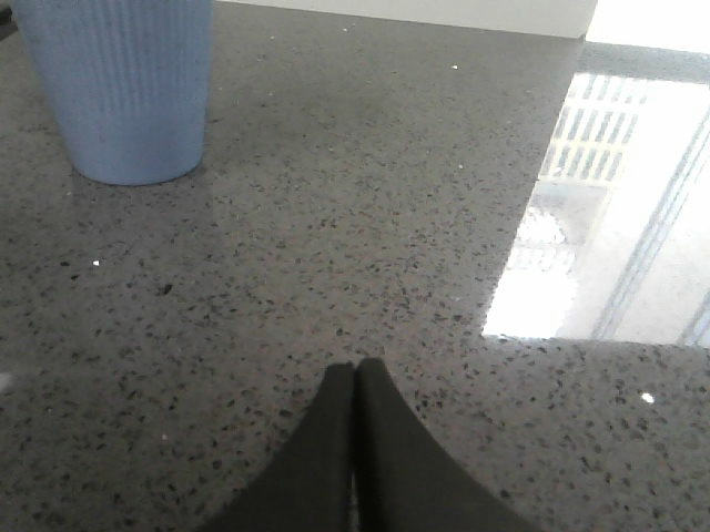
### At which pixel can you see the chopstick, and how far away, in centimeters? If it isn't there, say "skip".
skip

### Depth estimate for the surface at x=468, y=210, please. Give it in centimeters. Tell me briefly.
25.1 cm or so.

